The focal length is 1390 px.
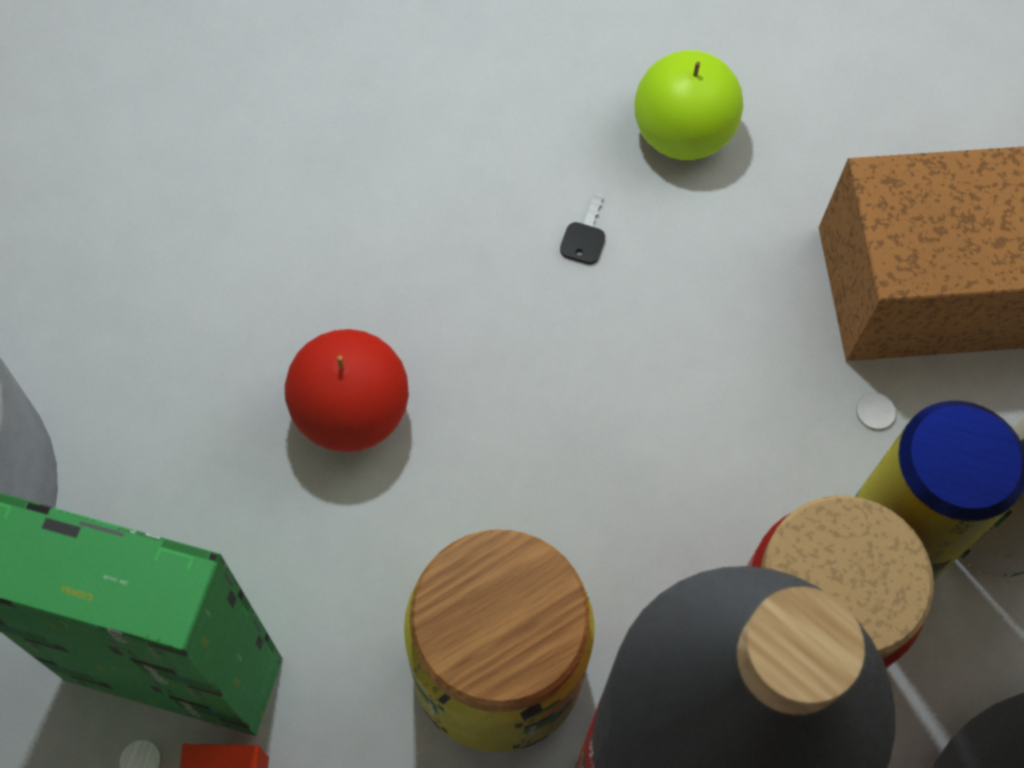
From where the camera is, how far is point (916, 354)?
2.400ft

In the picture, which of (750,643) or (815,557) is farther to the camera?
(815,557)

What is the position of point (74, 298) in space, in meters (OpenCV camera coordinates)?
(-0.233, -0.046, 0.740)

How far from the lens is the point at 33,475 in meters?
0.656

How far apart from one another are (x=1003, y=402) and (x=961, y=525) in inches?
7.13

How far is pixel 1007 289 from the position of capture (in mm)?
672

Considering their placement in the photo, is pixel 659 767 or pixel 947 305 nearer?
pixel 659 767

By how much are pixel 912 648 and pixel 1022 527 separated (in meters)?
0.087

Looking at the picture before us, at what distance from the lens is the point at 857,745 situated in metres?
0.395

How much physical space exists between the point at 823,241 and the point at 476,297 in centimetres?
19.2

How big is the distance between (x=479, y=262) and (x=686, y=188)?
4.90 inches

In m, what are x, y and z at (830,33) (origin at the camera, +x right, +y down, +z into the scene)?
(0.188, -0.207, 0.820)

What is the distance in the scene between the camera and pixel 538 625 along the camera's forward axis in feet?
1.873

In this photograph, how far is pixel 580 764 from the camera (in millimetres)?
564

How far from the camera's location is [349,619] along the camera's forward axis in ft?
2.205

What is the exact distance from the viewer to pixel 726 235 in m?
0.763
